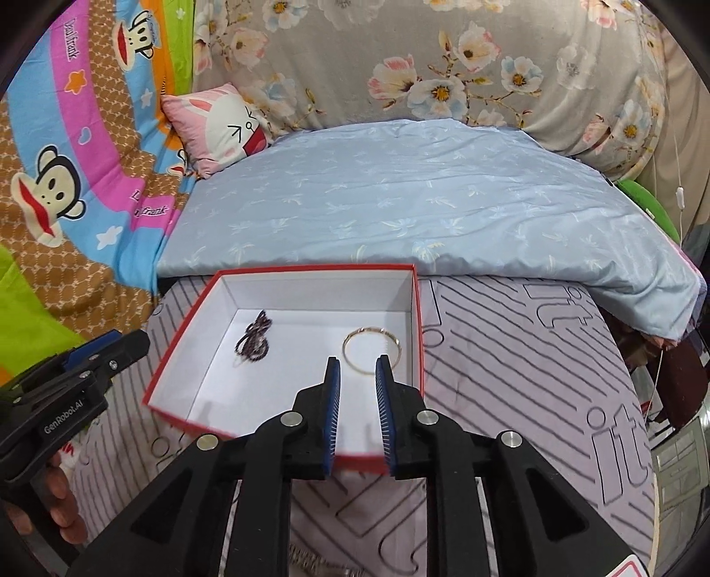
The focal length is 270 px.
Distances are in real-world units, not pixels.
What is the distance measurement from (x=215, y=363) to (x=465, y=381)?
268 mm

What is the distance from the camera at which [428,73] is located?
0.70 meters

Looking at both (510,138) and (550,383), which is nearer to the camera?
(550,383)

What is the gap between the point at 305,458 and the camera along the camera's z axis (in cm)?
6.5

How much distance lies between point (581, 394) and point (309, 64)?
3.715 feet

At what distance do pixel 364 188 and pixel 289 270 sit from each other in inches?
11.11

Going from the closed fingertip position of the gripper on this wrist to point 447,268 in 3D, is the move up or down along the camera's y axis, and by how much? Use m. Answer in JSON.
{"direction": "up", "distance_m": 0.074}

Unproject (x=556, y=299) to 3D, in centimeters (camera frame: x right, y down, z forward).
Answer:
(26.4, 0.1, 29.4)

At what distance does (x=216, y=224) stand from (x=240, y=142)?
0.53 m

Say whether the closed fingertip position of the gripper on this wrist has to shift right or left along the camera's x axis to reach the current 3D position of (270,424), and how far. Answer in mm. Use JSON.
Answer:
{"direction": "left", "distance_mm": 27}

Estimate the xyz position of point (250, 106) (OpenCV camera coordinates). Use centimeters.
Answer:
(-41.5, -75.2, 82.3)

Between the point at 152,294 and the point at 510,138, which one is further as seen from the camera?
the point at 510,138

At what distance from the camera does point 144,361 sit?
28.4cm

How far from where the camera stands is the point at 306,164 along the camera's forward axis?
654mm

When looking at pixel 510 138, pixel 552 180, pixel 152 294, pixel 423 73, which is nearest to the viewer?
pixel 152 294

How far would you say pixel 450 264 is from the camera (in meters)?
0.33

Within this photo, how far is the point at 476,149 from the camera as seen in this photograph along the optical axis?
0.67 meters

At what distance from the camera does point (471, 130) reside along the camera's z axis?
2.614 feet

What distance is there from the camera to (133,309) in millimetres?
365

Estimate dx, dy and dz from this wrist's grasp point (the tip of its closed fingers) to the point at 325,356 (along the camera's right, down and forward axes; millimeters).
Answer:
(-33, 23, 148)

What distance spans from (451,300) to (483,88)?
0.92 metres

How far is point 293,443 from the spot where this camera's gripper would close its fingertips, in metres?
0.06

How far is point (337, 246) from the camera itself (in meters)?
0.36

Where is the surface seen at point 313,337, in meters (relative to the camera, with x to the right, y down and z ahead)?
(-0.046, 0.042, 0.297)

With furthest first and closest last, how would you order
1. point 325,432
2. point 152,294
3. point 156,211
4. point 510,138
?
1. point 510,138
2. point 156,211
3. point 152,294
4. point 325,432

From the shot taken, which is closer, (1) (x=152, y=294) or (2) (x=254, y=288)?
(2) (x=254, y=288)

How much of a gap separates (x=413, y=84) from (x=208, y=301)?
969 millimetres
